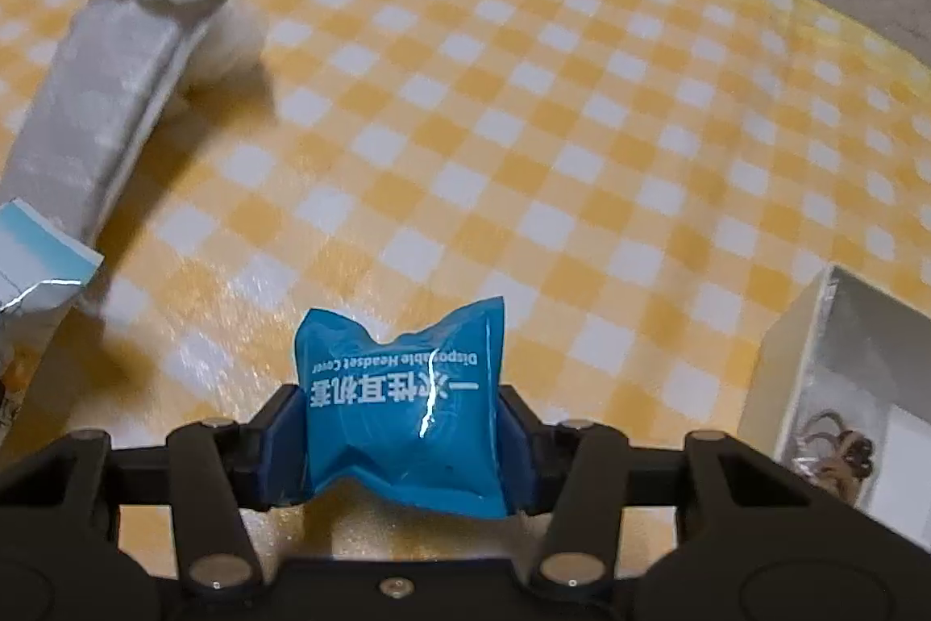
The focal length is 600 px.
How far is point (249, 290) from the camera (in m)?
0.212
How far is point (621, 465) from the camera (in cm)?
7.9
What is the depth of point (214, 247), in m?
0.221
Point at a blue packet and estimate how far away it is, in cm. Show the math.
Position in the image: (399, 415)
Edge pixels: (307, 412), (496, 407)
Span in pixels = √((496 - 307)² + (412 - 407)²) = 189 px
True span ≈ 4.1 cm
Depth = focal length × true span / span in pixels = 600 × 4.1 / 189 = 13.0 cm
